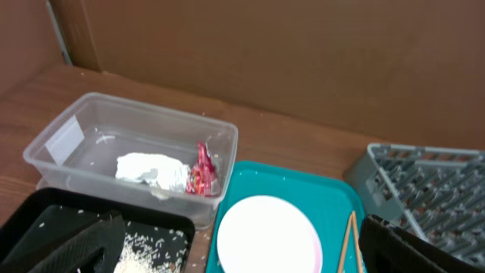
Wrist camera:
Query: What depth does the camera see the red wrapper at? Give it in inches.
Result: I'd say 18.5 inches.
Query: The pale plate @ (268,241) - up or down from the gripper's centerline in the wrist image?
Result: The answer is down.
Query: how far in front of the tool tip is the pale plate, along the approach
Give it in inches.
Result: 9.7 inches ahead.
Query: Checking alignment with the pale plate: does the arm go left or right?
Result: From what I can see, right.
